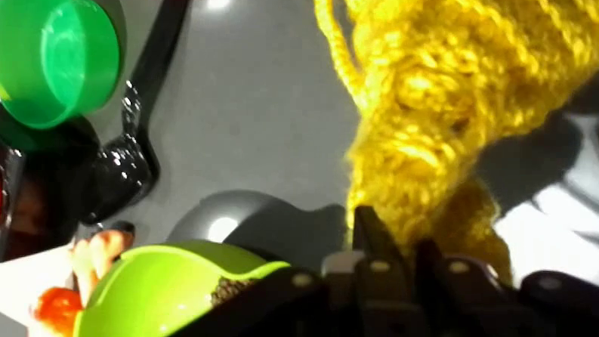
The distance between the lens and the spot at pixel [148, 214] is 18.1 in.
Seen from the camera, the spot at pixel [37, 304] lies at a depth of 18.6 in.
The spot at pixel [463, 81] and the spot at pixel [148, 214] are 13.6 in apart.
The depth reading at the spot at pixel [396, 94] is 6.8 in.
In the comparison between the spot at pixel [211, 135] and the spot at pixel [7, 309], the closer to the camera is the spot at pixel [211, 135].
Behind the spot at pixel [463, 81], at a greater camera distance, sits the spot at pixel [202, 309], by 9.8 in.
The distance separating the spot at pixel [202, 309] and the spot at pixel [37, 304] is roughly 6.3 in.
